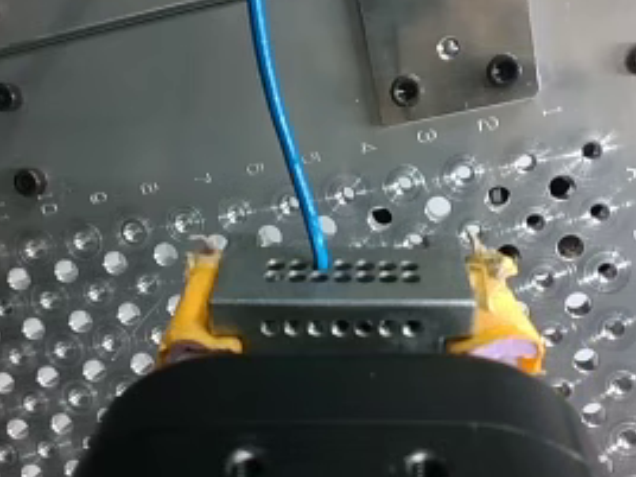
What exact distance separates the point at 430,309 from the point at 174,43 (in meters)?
0.170

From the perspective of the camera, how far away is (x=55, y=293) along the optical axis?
0.276 metres

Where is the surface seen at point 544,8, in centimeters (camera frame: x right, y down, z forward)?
(7.6, -7.7, 23.8)

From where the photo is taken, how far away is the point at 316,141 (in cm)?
26.4

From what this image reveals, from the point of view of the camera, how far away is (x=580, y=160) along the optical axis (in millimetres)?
247

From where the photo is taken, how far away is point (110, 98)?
25.6 cm

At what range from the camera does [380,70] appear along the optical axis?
0.246 m

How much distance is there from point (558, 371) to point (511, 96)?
0.343ft

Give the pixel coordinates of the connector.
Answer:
[338, 290]

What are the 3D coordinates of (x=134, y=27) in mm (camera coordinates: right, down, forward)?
(-63, -72, 249)

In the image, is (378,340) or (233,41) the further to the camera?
(233,41)

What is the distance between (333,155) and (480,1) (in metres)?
0.073

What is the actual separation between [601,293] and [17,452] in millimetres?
238

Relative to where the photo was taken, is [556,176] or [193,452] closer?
[193,452]

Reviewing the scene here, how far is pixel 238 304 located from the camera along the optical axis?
0.115 meters

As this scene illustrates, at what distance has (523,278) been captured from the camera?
260 millimetres

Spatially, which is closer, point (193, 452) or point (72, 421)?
point (193, 452)

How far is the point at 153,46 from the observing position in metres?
0.250
